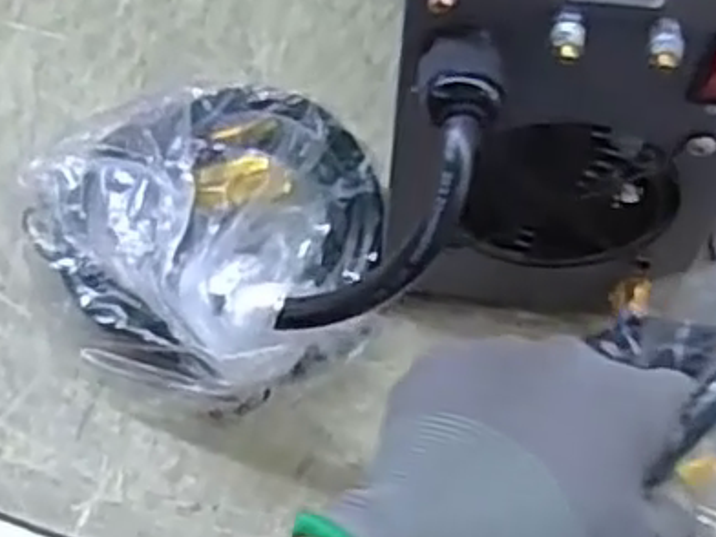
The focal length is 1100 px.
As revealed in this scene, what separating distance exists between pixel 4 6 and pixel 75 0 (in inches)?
1.36

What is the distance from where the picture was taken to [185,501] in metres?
0.441

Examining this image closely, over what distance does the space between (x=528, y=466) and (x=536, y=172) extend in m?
0.149

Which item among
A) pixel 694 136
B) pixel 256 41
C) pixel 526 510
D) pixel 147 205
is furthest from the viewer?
pixel 256 41

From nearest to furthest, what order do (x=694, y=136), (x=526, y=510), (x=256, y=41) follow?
(x=526, y=510), (x=694, y=136), (x=256, y=41)

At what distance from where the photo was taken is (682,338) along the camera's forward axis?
35.7cm

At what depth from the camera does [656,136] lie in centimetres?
36.7

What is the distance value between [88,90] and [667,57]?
0.318 metres

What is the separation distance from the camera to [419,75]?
33.3cm

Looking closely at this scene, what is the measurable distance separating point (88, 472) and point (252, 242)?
0.115 meters

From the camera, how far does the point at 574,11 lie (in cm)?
31.5

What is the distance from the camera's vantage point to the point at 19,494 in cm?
44.4

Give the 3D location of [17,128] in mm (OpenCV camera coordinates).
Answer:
(-159, -66, 529)

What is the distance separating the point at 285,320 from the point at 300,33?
228mm

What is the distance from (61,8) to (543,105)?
0.310 m

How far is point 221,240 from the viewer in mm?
408

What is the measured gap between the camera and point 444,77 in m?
0.327

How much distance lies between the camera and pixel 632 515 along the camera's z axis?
297 millimetres

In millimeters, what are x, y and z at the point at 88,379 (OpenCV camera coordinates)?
(-110, 45, 466)

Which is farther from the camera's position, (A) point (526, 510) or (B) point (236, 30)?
(B) point (236, 30)

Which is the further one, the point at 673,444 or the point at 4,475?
the point at 4,475

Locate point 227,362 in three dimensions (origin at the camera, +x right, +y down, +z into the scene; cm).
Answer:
(-4.5, 3.2, 38.5)

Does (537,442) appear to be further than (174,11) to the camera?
No
